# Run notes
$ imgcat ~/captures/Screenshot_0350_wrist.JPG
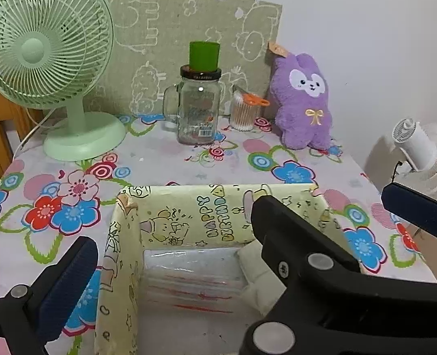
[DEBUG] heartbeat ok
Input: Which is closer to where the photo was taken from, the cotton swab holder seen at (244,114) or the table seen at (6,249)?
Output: Closer: the table
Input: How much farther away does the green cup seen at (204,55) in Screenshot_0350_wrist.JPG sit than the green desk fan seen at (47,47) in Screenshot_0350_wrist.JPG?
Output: Something like 5.7 inches.
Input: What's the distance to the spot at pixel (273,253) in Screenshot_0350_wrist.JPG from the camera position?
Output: Looks like 2.9 inches.
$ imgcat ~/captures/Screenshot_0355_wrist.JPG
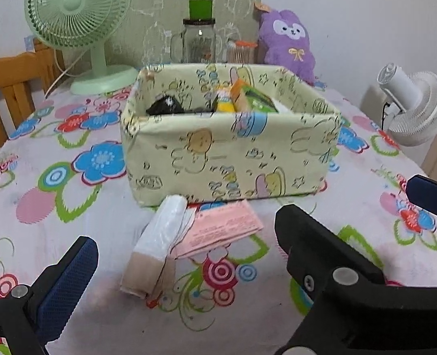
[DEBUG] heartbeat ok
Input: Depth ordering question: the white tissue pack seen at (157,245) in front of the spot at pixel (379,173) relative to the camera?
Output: Yes.
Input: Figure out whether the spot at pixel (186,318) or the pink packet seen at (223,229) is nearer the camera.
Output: It looks like the spot at pixel (186,318) is nearer.
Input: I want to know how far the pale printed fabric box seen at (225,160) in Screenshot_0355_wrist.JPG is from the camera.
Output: Its depth is about 8.3 inches.
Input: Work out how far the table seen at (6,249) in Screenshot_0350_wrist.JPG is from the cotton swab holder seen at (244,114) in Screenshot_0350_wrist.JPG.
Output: Straight line: 19.1 inches.
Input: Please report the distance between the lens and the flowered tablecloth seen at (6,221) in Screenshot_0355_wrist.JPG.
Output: About 7.9 inches.
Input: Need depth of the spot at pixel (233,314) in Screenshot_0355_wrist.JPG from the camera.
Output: It's roughly 6.5 inches from the lens.
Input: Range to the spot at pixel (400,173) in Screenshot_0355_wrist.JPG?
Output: It's about 12.0 inches away.
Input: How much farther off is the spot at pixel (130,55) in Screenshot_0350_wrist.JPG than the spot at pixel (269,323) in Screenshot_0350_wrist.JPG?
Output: 16.6 inches, approximately.
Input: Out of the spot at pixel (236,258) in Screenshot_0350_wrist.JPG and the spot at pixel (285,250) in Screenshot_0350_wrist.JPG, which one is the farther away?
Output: The spot at pixel (236,258) in Screenshot_0350_wrist.JPG is deeper.
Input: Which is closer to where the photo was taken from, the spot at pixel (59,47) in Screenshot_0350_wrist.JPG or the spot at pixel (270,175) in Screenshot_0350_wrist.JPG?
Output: The closer one is the spot at pixel (59,47) in Screenshot_0350_wrist.JPG.
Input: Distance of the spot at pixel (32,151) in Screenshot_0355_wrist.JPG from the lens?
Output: About 11.8 inches.
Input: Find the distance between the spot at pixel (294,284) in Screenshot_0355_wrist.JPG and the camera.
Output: Somewhere near 7.3 inches.
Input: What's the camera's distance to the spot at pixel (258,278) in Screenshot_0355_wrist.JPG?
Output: Estimated at 7.5 inches.
